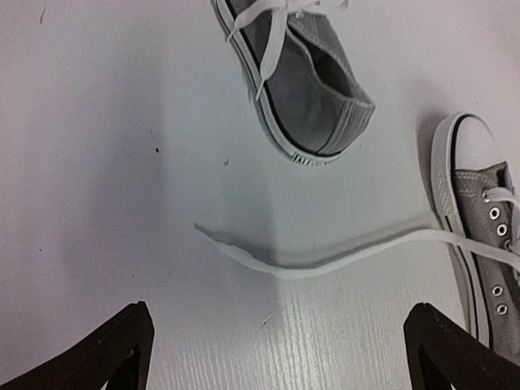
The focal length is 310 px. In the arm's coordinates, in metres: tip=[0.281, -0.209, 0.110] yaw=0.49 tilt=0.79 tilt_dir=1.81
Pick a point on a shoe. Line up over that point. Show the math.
Shoe: at (313, 108)
Spot straight below the gripper: (244, 293)
Offset right in the picture ≈ 0.037 m
Offset up in the picture ≈ 0.118 m
Picture right, in the arm's axes = (cos(yaw), sin(yaw)) = (cos(0.49), sin(0.49)) = (0.882, 0.471)
Picture up, in the arm's axes = (-sin(yaw), cos(yaw)) = (-0.471, 0.882)
Move = offset right · picture right + offset up · picture up = 0.037 · (0.882, 0.471) + 0.118 · (-0.471, 0.882) = (-0.023, 0.122) m
New position = tip + move = (0.281, -0.209) + (-0.023, 0.122) = (0.258, -0.087) m
Distance to move = √((-0.023)² + 0.122²) = 0.124 m
Already lined up (within 0.02 m)? 0.124 ≥ 0.02, so no
